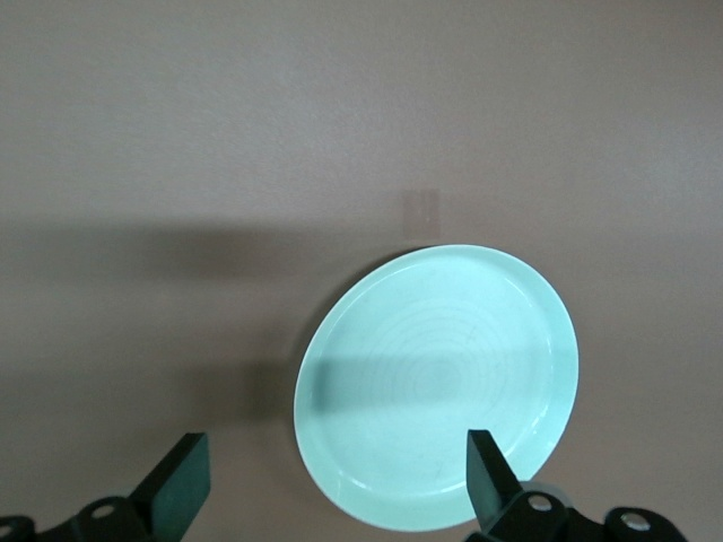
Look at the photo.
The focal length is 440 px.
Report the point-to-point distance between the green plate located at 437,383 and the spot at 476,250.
8.8 cm
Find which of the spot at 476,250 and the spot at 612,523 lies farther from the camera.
the spot at 476,250
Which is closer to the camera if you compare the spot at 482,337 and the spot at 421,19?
the spot at 421,19
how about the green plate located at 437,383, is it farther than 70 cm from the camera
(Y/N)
N
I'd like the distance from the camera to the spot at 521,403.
29.6 cm
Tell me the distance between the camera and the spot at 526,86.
25.7 cm
